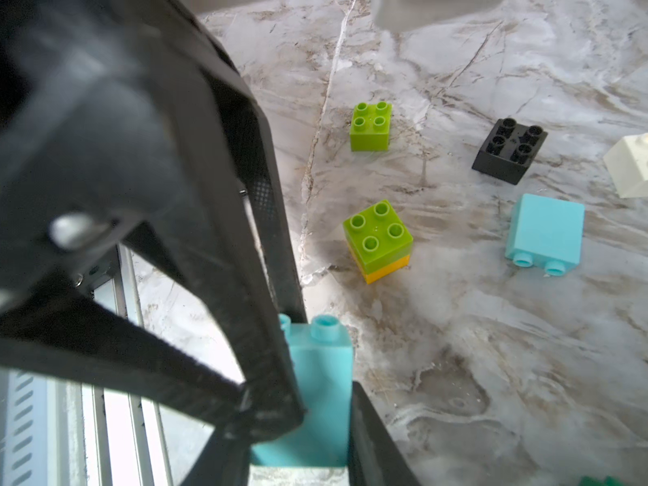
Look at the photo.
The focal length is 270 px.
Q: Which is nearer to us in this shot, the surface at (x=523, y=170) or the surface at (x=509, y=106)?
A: The surface at (x=523, y=170)
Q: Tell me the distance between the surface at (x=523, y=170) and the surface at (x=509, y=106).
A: 2.9 inches
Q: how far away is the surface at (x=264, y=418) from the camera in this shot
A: 2.6 inches
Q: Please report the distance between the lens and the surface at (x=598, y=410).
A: 6.0 inches
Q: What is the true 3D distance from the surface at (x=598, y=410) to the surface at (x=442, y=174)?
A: 6.1 inches
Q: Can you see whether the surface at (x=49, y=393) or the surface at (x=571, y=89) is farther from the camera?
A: The surface at (x=571, y=89)
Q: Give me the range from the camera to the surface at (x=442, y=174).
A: 8.8 inches
